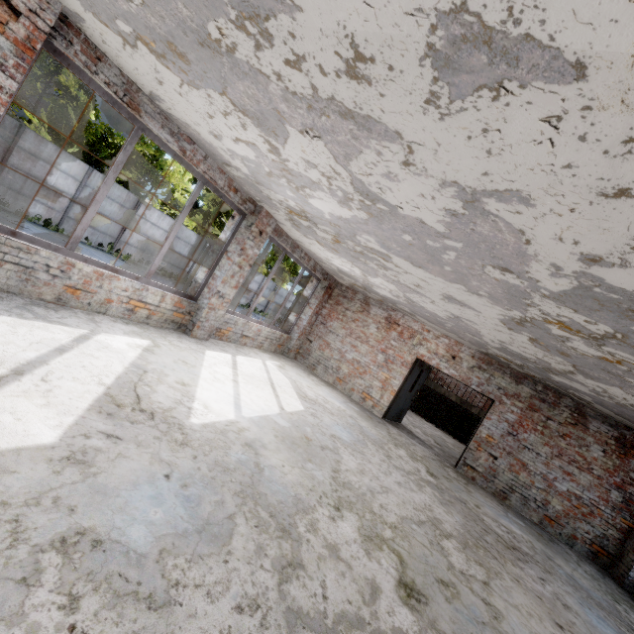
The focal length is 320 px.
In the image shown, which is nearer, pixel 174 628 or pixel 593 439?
pixel 174 628

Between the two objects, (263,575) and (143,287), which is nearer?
(263,575)

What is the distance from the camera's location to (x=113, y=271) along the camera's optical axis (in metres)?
5.18

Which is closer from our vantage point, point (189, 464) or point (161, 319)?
point (189, 464)

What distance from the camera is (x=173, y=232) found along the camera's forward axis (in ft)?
18.7

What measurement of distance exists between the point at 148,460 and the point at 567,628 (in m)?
5.29

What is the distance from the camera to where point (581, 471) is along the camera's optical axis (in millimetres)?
7828

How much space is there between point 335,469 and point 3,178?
62.7 ft

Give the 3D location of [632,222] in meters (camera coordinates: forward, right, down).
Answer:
(1.91, 1.90, -0.57)

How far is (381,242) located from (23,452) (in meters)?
4.43

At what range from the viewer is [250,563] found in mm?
2262

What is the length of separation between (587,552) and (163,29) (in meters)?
12.1

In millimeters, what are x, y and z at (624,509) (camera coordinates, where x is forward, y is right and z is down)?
(7398, 7179, 4497)

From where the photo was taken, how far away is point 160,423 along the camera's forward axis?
10.7 feet

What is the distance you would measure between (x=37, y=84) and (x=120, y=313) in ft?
66.3

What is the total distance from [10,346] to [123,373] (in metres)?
1.05

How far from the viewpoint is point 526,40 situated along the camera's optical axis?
1.33 meters

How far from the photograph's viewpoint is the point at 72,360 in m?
3.48

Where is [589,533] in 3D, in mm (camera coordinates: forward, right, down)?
(7531, 6484, 5142)

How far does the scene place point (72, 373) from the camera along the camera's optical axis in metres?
3.24

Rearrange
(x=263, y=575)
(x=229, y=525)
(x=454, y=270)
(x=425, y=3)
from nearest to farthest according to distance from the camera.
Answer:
(x=425, y=3)
(x=263, y=575)
(x=229, y=525)
(x=454, y=270)

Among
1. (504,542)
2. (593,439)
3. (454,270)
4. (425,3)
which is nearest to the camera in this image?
(425,3)

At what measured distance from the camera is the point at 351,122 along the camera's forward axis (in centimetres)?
247
